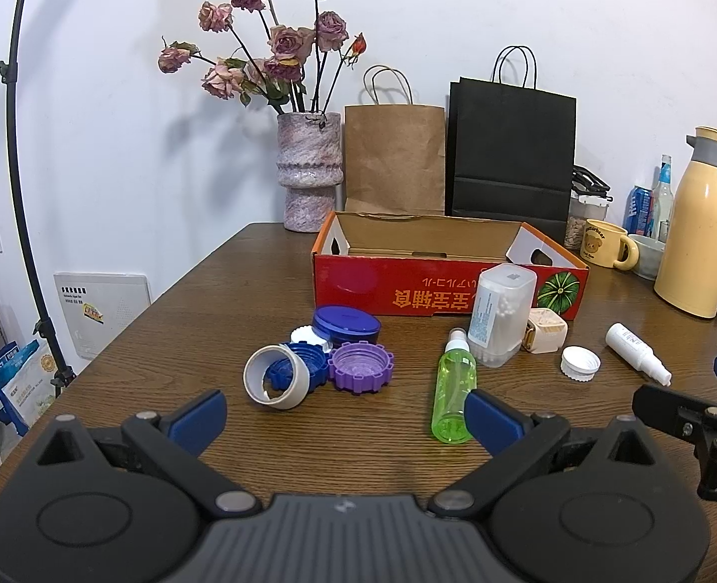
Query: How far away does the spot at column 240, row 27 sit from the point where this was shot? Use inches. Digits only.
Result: 26.0
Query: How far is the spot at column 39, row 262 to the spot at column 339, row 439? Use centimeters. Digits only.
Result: 129.8
